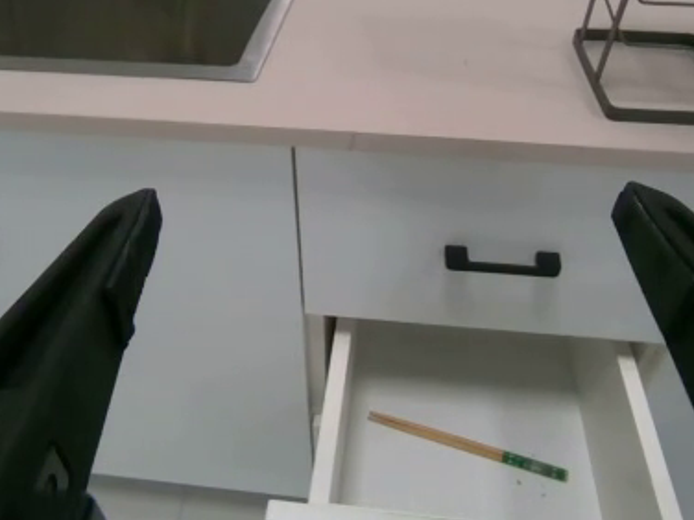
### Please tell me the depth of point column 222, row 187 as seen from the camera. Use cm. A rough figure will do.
51

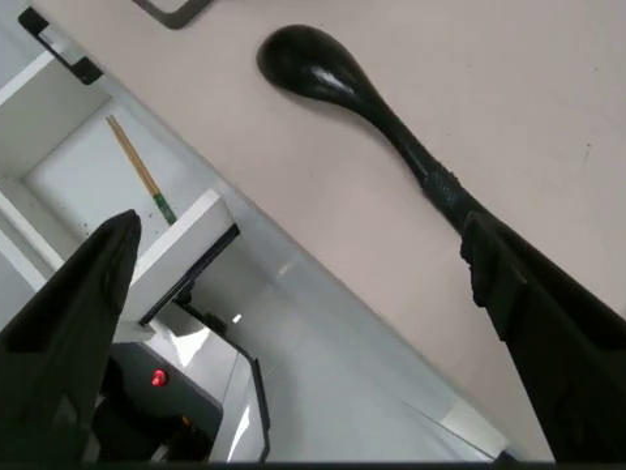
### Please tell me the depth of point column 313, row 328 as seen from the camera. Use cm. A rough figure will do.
93

